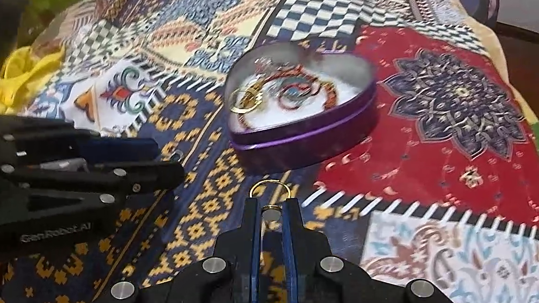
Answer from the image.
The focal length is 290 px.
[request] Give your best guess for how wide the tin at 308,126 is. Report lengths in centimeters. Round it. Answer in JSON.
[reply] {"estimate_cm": 9}
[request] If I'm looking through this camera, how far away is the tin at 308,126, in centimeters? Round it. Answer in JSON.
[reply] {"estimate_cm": 15}
